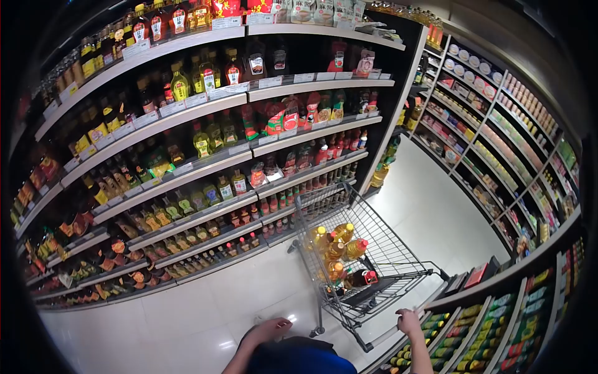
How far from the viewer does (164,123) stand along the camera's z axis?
0.493 meters

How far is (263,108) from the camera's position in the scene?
2.612 feet

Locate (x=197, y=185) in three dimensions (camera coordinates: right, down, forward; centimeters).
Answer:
(-52.4, 0.8, 84.7)

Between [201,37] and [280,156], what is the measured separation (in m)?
0.803

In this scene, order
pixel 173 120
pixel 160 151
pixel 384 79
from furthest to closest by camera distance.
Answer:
pixel 384 79, pixel 160 151, pixel 173 120

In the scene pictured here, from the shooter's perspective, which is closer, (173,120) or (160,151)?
(173,120)

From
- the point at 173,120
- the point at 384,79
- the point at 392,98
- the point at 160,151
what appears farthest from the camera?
the point at 392,98

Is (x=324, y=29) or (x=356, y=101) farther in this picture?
(x=356, y=101)

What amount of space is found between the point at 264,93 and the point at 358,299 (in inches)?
40.35

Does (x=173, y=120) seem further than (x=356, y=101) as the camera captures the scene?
No

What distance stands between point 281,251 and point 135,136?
4.887 feet

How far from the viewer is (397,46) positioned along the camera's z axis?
2.538ft

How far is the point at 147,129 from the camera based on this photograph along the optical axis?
1.521 ft

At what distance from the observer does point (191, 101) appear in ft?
1.717

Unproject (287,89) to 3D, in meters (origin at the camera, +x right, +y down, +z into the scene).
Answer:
(-0.063, -0.377, 0.699)

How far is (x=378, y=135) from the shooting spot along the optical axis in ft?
4.313

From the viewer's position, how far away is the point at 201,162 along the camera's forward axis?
2.407ft

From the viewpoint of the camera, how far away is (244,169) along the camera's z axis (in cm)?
103.4

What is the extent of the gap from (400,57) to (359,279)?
1.345 m

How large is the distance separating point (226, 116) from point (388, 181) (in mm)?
2348

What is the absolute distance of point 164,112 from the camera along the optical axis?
1.601ft

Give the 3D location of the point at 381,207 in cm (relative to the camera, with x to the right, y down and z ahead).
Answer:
(102.9, 31.6, 236.8)

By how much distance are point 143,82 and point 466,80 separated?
3926mm
